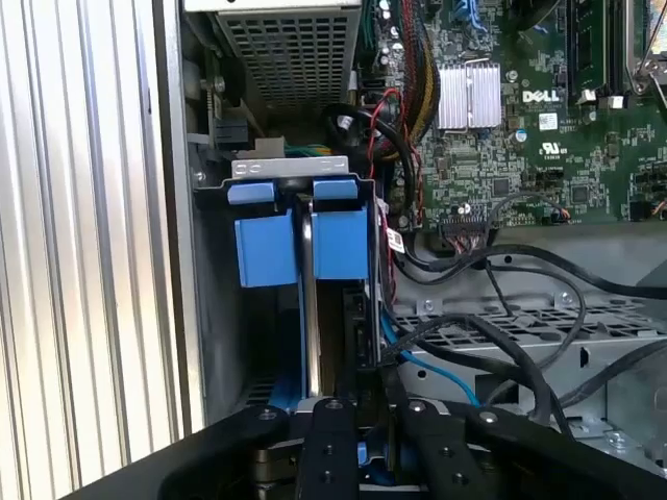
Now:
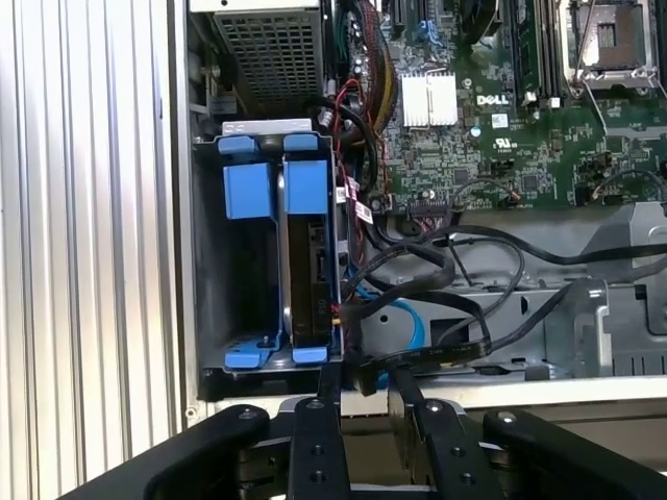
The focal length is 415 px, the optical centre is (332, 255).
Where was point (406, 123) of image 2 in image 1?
[441, 125]
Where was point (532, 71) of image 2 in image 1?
[593, 64]
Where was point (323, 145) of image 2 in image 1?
[363, 191]
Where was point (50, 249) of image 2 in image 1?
[29, 270]
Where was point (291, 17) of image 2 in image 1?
[321, 17]
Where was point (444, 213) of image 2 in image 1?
[482, 231]
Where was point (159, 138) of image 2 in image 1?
[150, 139]
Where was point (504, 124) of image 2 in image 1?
[553, 125]
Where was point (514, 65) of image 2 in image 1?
[568, 53]
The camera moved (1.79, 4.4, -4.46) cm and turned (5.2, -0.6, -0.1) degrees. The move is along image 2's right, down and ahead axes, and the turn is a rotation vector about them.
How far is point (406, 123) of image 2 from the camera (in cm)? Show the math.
In image 1: (441, 125)
Lens distortion: small
Without the rotation = (441, 125) rotated by (-5.2, 0.6, 0.1) degrees = (443, 165)
Parallax in y = 165 - 123 = 42 px
Pixels from centre = 165 - 255 = -90 px
Depth = (focal length * move down - pixels from centre * move ahead) / parallax = (415 * 4.4 - (-90) * (-4.46)) / 42 = (1826 - 401.4) / 42 = 1424.6 / 42 = 33.9 cm
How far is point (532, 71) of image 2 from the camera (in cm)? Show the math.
In image 1: (593, 64)
Lens distortion: small
Without the rotation = (593, 64) rotated by (-5.2, 0.6, 0.1) degrees = (590, 107)
Parallax in x = 590 - 532 = 58 px
Pixels from centre = 590 - 332 = 258 px
Depth = (focal length * move right - pixels from centre * move ahead) / parallax = (415 * 1.79 - 258 * (-4.46)) / 58 = (742.85 - (-1150.68)) / 58 = 1893.53 / 58 = 32.6 cm
